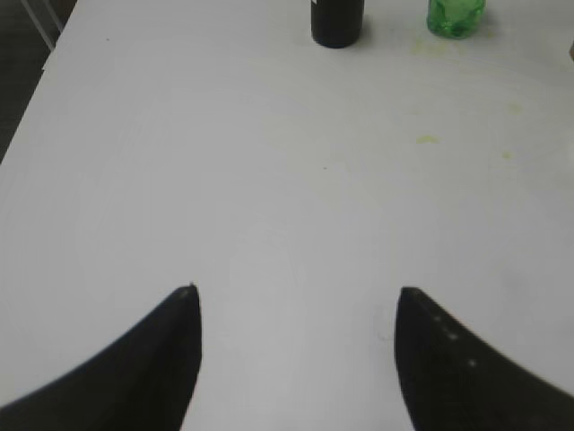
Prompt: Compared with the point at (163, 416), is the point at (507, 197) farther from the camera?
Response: Yes.

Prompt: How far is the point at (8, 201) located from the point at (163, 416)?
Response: About 408 millimetres.

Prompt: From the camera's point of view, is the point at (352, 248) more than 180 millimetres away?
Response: Yes.

